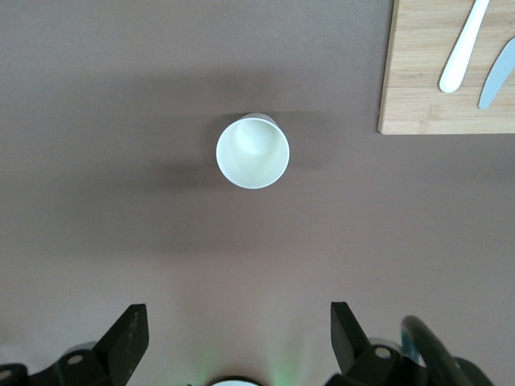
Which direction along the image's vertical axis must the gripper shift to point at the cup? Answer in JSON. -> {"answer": "up"}
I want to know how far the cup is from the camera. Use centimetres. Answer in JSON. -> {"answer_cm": 39.4}
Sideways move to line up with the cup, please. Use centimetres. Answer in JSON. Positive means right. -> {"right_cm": 0.5}
